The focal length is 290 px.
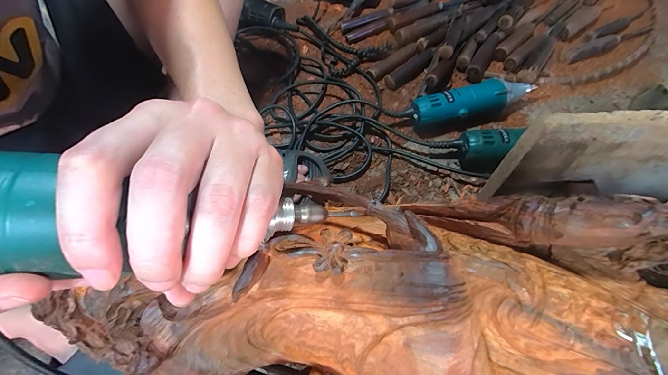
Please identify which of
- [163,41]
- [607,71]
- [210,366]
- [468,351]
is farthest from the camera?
[607,71]

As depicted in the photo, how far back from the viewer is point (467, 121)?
481mm

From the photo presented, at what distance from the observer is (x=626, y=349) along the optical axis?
127 millimetres

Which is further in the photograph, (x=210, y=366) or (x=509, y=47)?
(x=509, y=47)

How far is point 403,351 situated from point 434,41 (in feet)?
1.874

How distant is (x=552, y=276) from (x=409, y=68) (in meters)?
0.495

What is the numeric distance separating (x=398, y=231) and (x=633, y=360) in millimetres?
110

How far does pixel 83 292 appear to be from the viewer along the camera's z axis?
0.225 m

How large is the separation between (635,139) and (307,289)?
0.259m

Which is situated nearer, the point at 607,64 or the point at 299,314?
the point at 299,314

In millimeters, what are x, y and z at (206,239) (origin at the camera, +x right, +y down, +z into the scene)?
(-50, 20, 116)

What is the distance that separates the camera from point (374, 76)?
1.824 feet

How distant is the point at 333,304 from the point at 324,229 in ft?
0.134

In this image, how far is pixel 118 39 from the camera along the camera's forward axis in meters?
0.343

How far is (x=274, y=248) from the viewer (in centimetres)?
17.6

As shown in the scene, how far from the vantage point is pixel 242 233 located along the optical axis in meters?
0.126

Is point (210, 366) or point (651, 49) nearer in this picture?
point (210, 366)

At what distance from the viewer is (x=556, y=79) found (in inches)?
20.16

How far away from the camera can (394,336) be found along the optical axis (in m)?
0.136

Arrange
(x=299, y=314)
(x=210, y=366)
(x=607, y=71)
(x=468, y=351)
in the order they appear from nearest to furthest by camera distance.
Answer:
(x=468, y=351) → (x=299, y=314) → (x=210, y=366) → (x=607, y=71)

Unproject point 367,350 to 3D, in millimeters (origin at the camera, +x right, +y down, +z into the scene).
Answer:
(16, 80, 145)

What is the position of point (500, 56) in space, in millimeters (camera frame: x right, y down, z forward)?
(306, -241, 542)

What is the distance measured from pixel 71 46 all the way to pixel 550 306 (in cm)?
48.0
